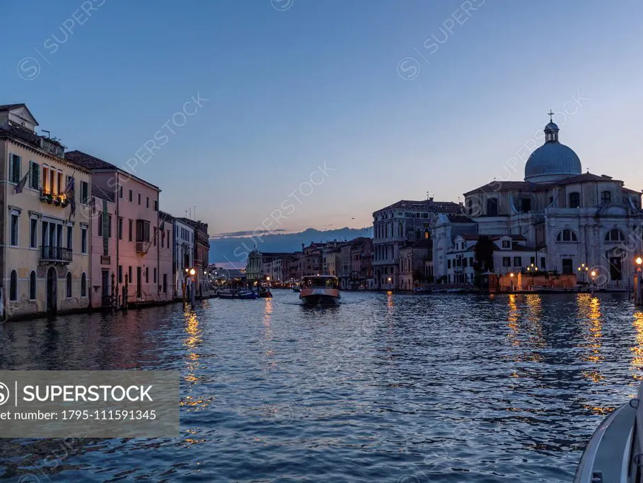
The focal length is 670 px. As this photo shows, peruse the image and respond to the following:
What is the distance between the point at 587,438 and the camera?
8.04m

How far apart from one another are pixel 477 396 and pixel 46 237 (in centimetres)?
2715

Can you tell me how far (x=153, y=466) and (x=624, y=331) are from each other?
64.4 ft

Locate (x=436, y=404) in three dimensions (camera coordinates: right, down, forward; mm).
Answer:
(1736, 2459, 10155)

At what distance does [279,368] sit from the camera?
13.9 metres

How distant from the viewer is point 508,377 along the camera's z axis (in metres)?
12.7

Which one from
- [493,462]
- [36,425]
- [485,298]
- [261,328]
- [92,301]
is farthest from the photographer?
[485,298]

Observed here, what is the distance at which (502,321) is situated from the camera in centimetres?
2912

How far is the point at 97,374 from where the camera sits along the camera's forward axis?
1298 cm

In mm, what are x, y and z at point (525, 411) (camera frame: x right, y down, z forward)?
(2915, 2434, 9570)

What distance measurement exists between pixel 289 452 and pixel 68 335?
16.1 m

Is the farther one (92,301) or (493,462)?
(92,301)

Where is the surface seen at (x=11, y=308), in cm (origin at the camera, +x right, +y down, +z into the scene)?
(-1306, 282, 2862)

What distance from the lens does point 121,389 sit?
37.7 ft

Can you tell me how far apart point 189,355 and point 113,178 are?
2825 centimetres

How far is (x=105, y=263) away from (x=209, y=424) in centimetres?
3348

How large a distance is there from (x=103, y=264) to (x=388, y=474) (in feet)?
118

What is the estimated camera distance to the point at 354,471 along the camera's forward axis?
273 inches

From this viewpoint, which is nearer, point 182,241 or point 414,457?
point 414,457

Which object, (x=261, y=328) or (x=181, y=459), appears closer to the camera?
(x=181, y=459)

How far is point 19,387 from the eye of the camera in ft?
37.6

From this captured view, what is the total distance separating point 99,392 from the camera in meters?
11.1

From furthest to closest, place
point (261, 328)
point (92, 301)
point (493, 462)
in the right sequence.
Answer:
point (92, 301)
point (261, 328)
point (493, 462)
